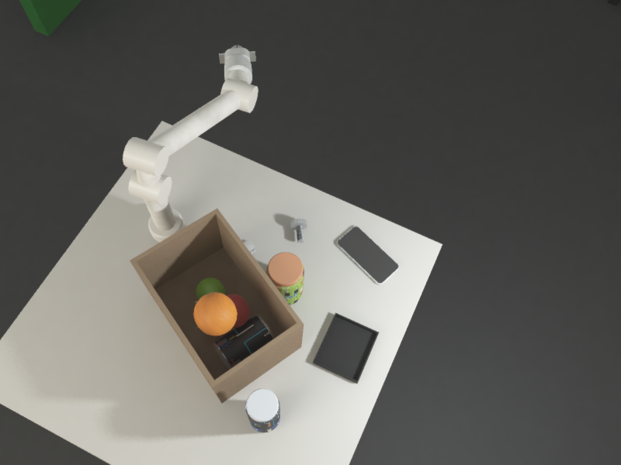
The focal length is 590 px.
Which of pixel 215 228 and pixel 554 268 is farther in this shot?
pixel 554 268

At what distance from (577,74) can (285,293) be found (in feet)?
6.33

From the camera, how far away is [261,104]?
93.51 inches

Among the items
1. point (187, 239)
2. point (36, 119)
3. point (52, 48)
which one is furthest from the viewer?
point (52, 48)

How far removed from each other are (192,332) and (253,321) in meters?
0.15

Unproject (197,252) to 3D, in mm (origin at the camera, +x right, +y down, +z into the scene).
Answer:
(-245, 43, 1280)

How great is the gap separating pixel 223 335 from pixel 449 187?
50.49 inches

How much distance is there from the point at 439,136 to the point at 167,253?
1.47 meters

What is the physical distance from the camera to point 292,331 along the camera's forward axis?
109.5 centimetres

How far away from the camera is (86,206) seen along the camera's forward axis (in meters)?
2.15

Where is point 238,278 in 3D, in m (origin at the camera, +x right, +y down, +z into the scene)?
(-0.160, 0.103, 1.313)

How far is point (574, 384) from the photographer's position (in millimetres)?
1939

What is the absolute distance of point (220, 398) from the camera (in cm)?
115.7

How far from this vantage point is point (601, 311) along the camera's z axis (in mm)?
2052

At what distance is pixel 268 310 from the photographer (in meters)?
1.28

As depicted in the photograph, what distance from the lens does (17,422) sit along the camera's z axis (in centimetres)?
181.6

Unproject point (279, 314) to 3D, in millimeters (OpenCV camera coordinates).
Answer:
(-65, 168, 1211)

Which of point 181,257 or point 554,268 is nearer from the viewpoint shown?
point 181,257

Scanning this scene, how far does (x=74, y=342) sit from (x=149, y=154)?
0.45 meters

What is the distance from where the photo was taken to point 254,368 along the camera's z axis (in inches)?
44.59

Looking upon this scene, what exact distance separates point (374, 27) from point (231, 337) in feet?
6.02

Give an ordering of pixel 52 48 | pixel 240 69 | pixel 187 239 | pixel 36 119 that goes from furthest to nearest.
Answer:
1. pixel 52 48
2. pixel 36 119
3. pixel 240 69
4. pixel 187 239
